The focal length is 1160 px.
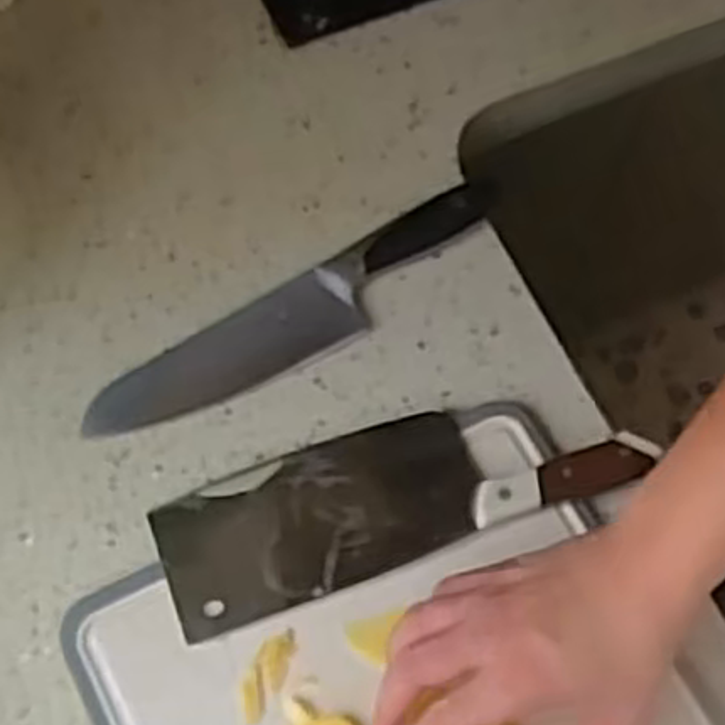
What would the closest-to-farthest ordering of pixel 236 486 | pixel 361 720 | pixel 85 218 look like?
pixel 361 720
pixel 236 486
pixel 85 218

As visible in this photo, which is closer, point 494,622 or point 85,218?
point 494,622

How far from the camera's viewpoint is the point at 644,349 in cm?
161.3

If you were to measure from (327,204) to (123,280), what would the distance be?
0.450 feet

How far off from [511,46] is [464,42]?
0.033 meters

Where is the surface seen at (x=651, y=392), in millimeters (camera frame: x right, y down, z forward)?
(406, 42, 1625)

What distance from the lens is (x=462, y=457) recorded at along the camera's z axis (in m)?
0.653

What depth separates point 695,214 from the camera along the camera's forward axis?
4.837 ft

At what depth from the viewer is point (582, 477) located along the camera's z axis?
2.102 feet

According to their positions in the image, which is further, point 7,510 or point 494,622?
point 7,510

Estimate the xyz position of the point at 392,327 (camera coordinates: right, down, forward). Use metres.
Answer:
(0.018, -0.021, 0.702)

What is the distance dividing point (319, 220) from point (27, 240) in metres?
0.181

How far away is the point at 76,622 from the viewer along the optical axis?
0.612 m

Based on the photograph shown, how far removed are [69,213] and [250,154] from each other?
0.397 feet

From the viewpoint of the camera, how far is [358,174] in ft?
2.454

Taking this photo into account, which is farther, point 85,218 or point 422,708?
point 85,218

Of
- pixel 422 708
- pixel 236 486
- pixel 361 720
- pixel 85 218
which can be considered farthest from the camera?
pixel 85 218

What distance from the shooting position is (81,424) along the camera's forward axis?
67.1 cm

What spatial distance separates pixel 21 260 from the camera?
713 mm

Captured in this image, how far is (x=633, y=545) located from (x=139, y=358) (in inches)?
12.75

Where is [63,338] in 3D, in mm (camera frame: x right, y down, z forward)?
(-180, -14, 696)

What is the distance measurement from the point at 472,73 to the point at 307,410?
26.8 centimetres

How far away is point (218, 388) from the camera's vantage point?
2.240 feet
